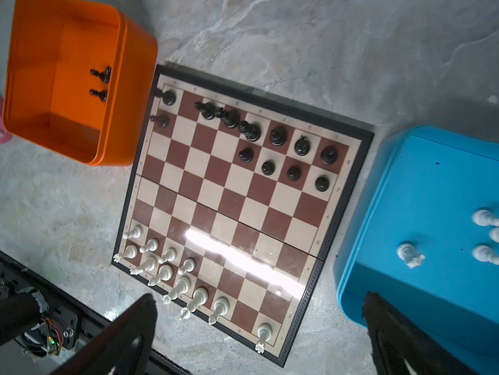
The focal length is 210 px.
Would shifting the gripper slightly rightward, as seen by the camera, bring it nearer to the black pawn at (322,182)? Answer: Yes
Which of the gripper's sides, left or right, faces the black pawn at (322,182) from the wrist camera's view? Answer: Right
